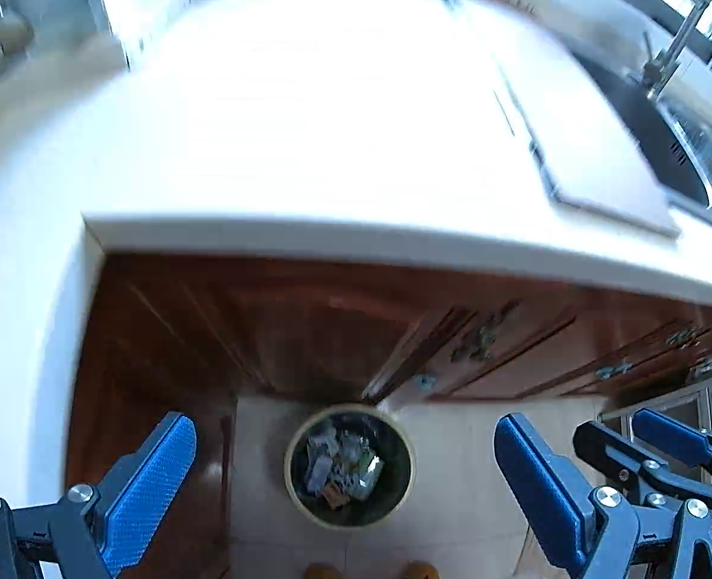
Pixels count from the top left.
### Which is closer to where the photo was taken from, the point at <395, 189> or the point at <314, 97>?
The point at <395, 189>

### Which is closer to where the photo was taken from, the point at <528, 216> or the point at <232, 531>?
The point at <528, 216>

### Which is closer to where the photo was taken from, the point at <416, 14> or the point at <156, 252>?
The point at <156, 252>

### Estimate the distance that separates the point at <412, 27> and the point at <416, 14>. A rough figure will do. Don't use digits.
Five centimetres

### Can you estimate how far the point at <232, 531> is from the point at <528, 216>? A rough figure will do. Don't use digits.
Eighty-eight centimetres

